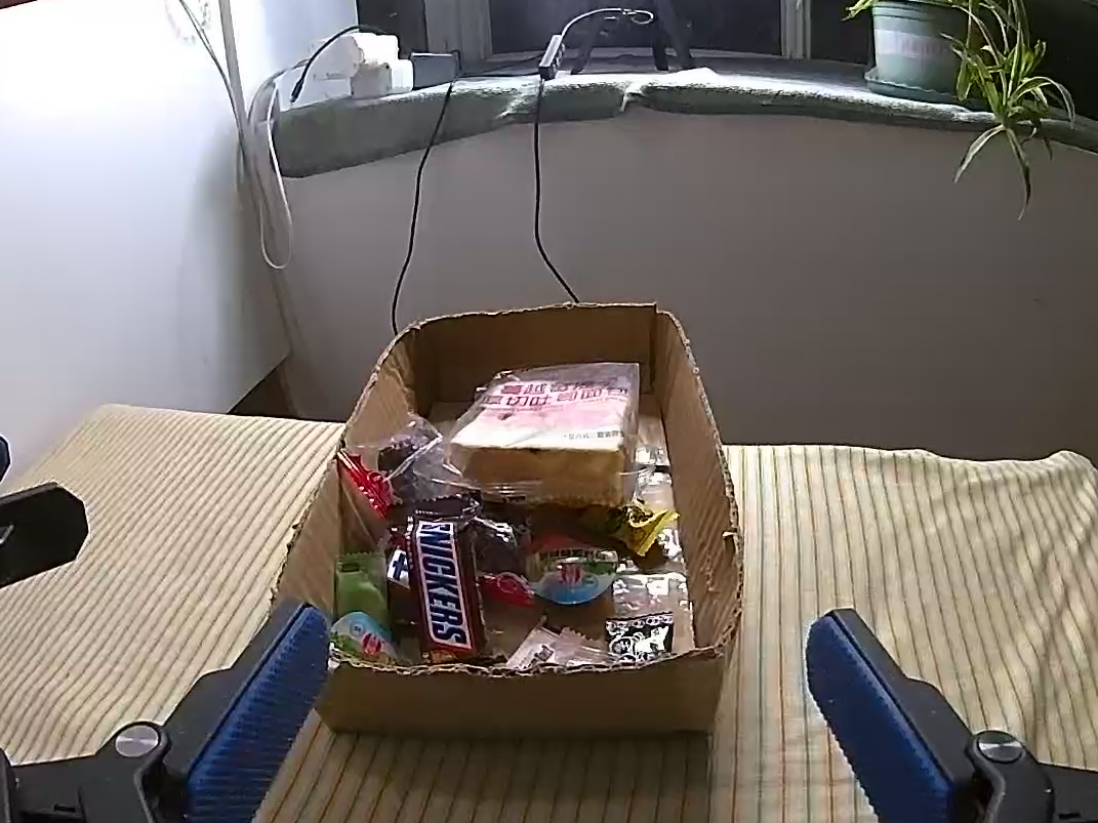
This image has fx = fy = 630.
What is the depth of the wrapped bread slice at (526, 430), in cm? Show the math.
Real size ≈ 8.8 cm
Edges: (449, 429), (636, 433)
Size in pixels = sqrt((636 - 449)^2 + (433 - 429)^2) = 187 px
Distance = focal length * real size / size in pixels = 630 * 8.8 / 187 = 29.6 cm
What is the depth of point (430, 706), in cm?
20.3
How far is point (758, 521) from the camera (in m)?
0.32
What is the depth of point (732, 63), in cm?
105.1
